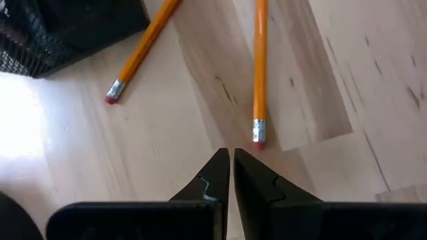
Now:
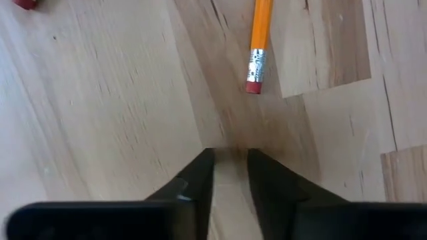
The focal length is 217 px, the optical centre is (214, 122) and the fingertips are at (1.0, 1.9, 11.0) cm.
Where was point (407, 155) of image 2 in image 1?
[400, 195]
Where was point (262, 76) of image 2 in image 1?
[264, 137]
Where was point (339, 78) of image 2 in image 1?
[325, 133]
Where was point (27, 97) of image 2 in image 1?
[108, 157]
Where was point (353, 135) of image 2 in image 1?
[347, 179]
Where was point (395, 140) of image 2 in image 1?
[386, 182]
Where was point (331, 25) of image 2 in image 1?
[313, 95]
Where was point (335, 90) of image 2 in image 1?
[324, 143]
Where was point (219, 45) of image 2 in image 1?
[231, 117]
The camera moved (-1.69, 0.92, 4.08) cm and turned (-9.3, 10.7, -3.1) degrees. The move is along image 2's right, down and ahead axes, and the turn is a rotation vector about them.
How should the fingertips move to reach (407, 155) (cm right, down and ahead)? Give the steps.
Match in image 1: (400, 195)
Lens distortion: small
Without the rotation = (400, 195) rotated by (9.3, -10.7, 3.1) degrees = (331, 158)
Parallax in x = 331 - 407 = -76 px
Pixels from centre = 331 - 214 = 117 px
Depth = (focal length · move right - pixels from centre · move ahead) / parallax = (217 · (-1.69) - 117 · 4.08) / (-76) = (-366.73 - 477.36) / (-76) = -844.09 / (-76) = 11.1 cm
Right of the camera = (x - centre x) · depth / focal length = (407 - 214) · 11.1 / 217 = 9.9 cm
Down from the camera = (y - centre y) · depth / focal length = (155 - 122) · 11.1 / 217 = 1.7 cm
Offset = (right, down, depth) - fingertips = (9.9, 1.7, 11.1) - (1.0, 1.9, 11.0) = (8.9, -0.2, 0.1) cm
If I closed now, would that point be between the fingertips? no
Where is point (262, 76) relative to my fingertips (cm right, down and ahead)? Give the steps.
Match in image 1: (264, 137)
Lens distortion: small
Without the rotation = (264, 137) rotated by (9.3, -10.7, 3.1) degrees = (223, 103)
Parallax in x = 223 - 262 = -39 px
Pixels from centre = 223 - 214 = 9 px
Depth = (focal length · move right - pixels from centre · move ahead) / parallax = (217 · (-1.69) - 9 · 4.08) / (-39) = (-366.73 - 36.72) / (-39) = -403.45 / (-39) = 10.3 cm
Right of the camera = (x - centre x) · depth / focal length = (262 - 214) · 10.3 / 217 = 2.3 cm
Down from the camera = (y - centre y) · depth / focal length = (76 - 122) · 10.3 / 217 = -2.2 cm
Offset = (right, down, depth) - fingertips = (2.3, -2.2, 10.3) - (1.0, 1.9, 11.0) = (1.3, -4.1, -0.7) cm
If I closed now, would that point be between the fingertips? no
